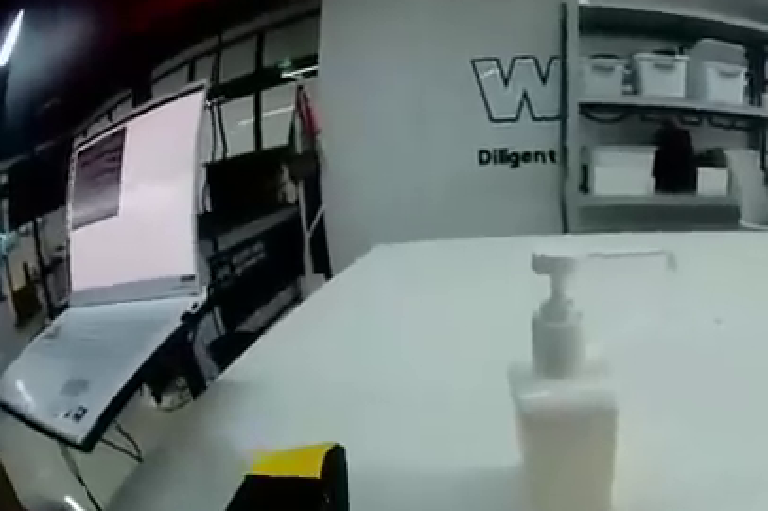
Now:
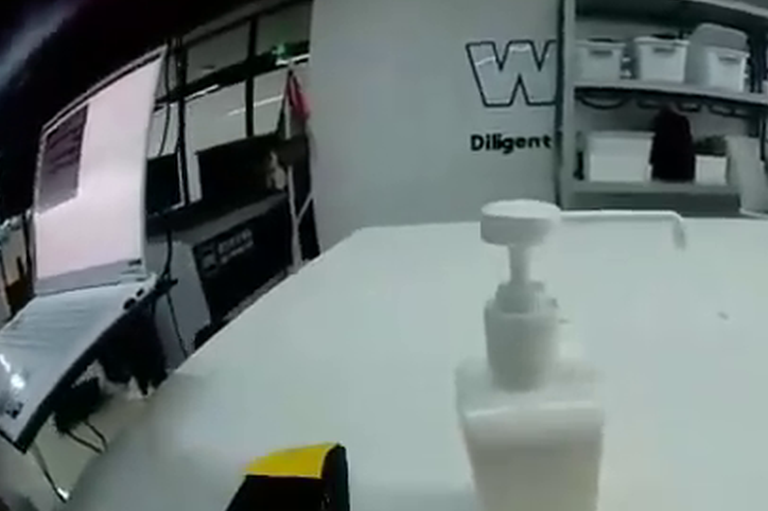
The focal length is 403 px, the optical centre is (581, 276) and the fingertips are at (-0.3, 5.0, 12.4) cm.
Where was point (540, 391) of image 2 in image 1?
[572, 379]
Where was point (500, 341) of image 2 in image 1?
[543, 343]
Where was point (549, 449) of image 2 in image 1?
[579, 422]
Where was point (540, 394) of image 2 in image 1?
[572, 381]
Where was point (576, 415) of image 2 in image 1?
[598, 396]
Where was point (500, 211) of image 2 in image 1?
[545, 251]
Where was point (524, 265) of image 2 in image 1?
[562, 288]
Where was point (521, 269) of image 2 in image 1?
[559, 291]
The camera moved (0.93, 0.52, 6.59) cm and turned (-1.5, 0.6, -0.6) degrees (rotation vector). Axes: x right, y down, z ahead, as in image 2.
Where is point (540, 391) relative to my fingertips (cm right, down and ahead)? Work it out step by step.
Match in image 1: (572, 379)
Lens distortion: small
Corrected for the turn = (572, 379) rotated by (1.5, -0.6, 0.6) degrees = (567, 368)
Shift in x = 567 − 540 = 27 px
Pixels from centre = 567 − 581 = -14 px
Depth = (focal length × move right − pixels from centre × move ahead) / shift = (403 × 0.93 − (-14) × 6.59) / 27 = (374.79 − (-92.26)) / 27 = 467.05 / 27 = 17.3 cm
Right of the camera ≈ -1.8 cm
Down from the camera ≈ 5.1 cm
Offset = (right, down, depth) − fingertips = (-1.8, 5.1, 17.3) − (-0.3, 5.0, 12.4) = (-1.5, 0.1, 4.9) cm
Would the fingertips close on that exact spot? no
